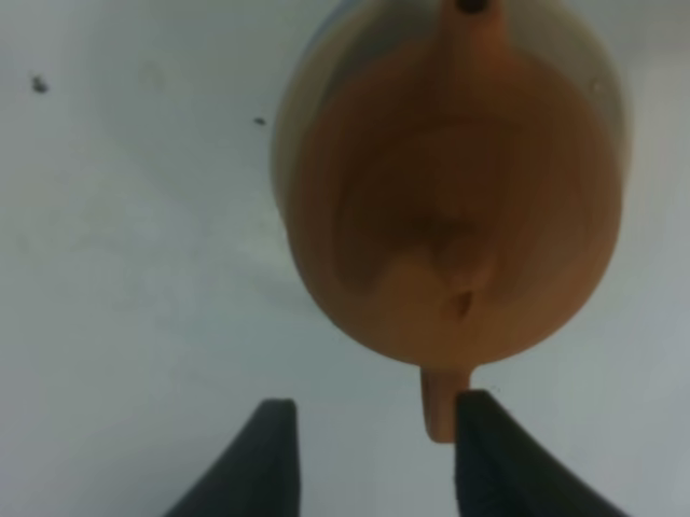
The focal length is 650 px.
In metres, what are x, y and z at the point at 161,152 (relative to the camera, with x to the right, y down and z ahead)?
(-0.061, -0.038, 0.221)

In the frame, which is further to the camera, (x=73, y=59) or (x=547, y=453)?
(x=73, y=59)

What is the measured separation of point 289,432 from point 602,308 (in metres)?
0.157

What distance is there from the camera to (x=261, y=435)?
0.101 m

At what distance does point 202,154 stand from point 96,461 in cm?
14.9

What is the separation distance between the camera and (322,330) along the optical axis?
0.245 metres

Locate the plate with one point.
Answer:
(287, 130)

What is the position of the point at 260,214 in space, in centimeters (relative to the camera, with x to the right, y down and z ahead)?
(-2.9, -1.7, 22.8)

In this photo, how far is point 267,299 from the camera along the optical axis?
242 millimetres

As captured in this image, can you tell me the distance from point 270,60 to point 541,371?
14.7 cm

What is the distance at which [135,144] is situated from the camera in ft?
0.725

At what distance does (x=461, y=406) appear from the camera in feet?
0.361

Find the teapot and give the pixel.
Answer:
[453, 204]

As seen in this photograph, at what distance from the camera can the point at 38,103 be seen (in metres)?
0.218

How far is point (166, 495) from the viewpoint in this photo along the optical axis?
0.940 ft

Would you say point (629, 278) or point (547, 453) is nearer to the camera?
point (547, 453)

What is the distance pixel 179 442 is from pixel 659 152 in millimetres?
212

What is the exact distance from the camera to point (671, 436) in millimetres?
251
